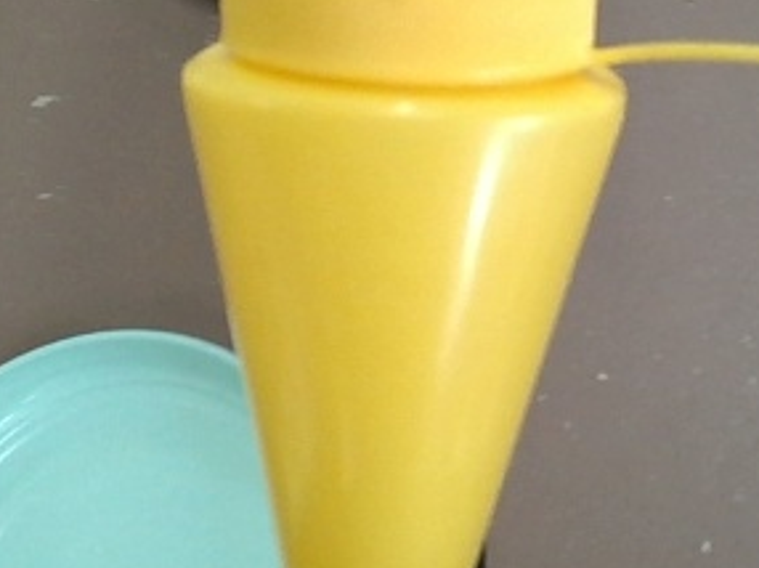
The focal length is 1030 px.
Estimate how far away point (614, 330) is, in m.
0.385
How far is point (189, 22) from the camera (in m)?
0.479
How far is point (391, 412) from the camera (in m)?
0.088
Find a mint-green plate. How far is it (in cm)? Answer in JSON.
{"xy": [78, 500], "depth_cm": 38.3}
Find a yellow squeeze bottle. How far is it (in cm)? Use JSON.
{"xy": [410, 115], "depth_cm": 7.9}
